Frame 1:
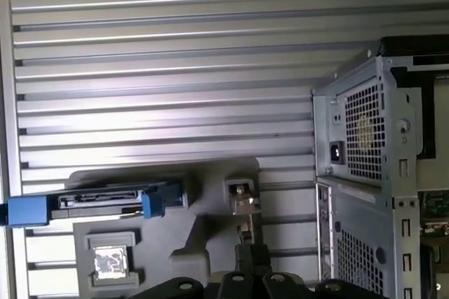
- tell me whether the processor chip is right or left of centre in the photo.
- Left
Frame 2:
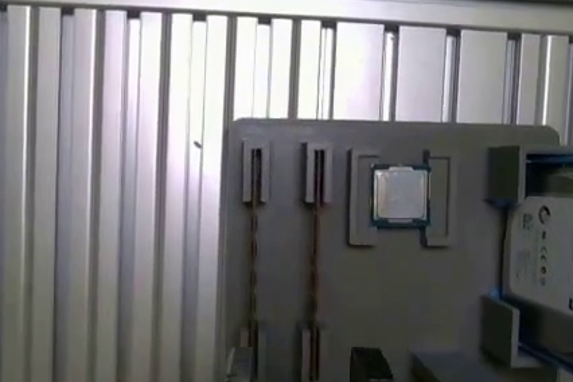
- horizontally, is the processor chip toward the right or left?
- Right
